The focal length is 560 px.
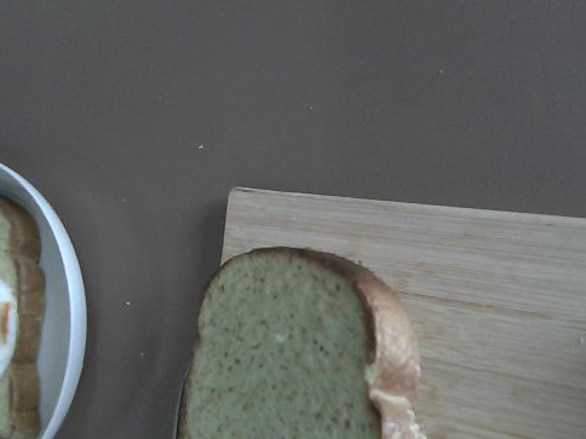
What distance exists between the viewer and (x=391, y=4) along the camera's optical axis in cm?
26.8

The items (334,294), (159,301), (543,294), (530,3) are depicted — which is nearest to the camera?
(334,294)

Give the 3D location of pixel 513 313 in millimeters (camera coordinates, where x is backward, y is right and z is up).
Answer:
(-220, 88, -38)

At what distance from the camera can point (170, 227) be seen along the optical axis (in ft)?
1.009

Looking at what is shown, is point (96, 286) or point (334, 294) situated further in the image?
point (96, 286)

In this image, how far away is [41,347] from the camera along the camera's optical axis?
0.333 meters

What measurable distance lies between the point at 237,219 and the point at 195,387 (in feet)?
0.373

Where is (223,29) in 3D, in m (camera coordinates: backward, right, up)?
(-0.304, -0.037, 0.101)

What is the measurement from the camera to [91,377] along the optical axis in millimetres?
321

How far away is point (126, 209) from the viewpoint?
32.0 cm

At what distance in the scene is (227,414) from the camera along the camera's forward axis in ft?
0.517

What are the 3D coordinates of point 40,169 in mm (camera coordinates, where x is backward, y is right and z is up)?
(-349, -154, 30)

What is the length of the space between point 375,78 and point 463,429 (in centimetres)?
16.3

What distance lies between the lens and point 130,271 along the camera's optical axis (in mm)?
316

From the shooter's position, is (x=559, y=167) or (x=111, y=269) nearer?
(x=559, y=167)

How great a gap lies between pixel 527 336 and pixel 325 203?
4.03 inches

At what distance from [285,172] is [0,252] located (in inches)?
6.90

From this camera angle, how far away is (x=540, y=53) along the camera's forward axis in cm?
23.9

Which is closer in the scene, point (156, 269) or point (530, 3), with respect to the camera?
point (530, 3)

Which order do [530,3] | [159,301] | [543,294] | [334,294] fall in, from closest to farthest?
[334,294]
[543,294]
[530,3]
[159,301]

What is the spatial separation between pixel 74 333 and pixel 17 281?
0.056 meters

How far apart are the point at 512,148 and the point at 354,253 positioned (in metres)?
0.082

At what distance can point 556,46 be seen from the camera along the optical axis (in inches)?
9.32
